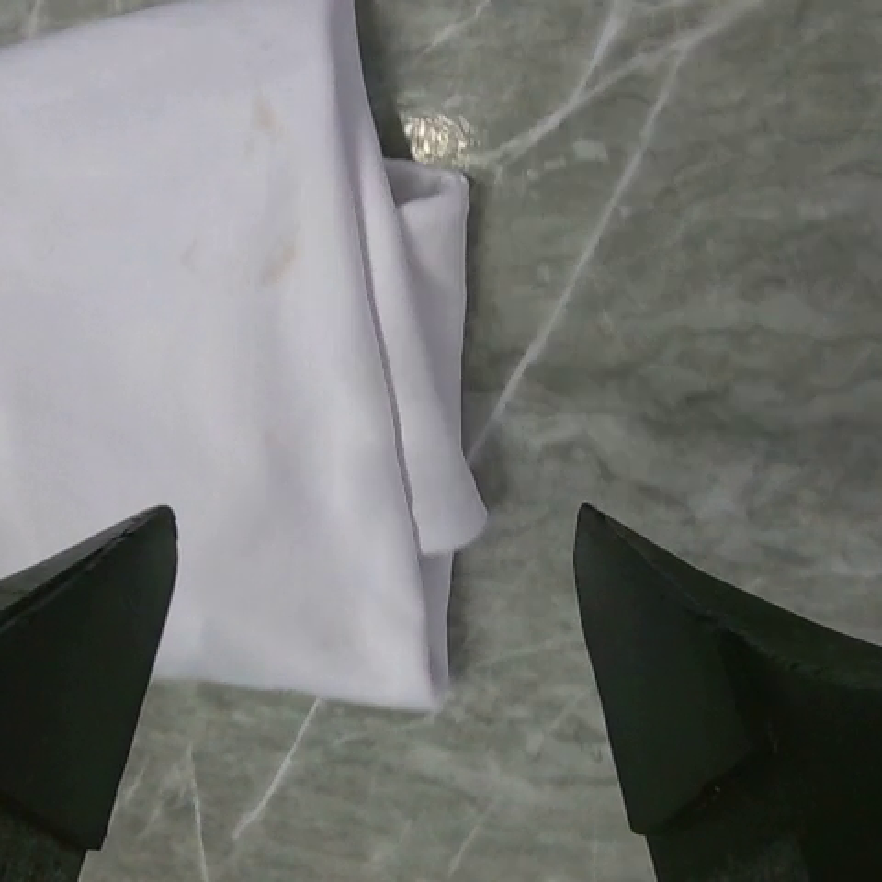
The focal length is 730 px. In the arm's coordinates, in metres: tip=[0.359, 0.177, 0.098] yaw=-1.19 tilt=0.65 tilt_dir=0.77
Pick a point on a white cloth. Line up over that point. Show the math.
White cloth: pixel (118, 267)
Spot straight below the gripper: (444, 440)
Offset right in the image ≈ -0.097 m
Offset up in the image ≈ 0.048 m
Image right, in the arm's axes = (cos(yaw), sin(yaw)) = (cos(-1.19), sin(-1.19)) = (0.372, -0.928)
Image up, in the arm's axes = (-sin(yaw), cos(yaw)) = (0.928, 0.372)
Move = offset right × image right + offset up × image up = -0.097 × (0.372, -0.928) + 0.048 × (0.928, 0.372) = (0.008, 0.108) m
Target = tip + move = (0.359, 0.177) + (0.008, 0.108) = (0.367, 0.285) m
Distance to move = √(0.008² + 0.108²) = 0.108 m
Lined up before moving (within 0.02 m)? 0.108 ≥ 0.02, so no
